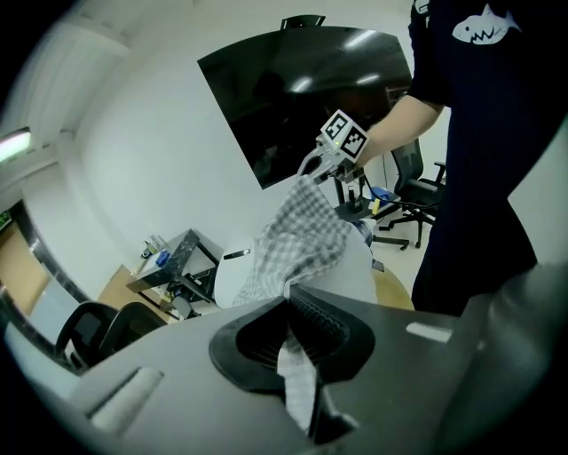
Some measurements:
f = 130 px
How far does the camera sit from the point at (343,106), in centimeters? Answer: About 48.8 cm
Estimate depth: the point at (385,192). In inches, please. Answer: About 31.1 in
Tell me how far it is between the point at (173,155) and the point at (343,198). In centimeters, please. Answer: About 138.3 cm
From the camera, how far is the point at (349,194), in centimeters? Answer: About 82.6 cm
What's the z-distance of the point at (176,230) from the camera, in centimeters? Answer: About 116.4 cm
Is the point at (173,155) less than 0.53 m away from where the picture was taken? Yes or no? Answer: No
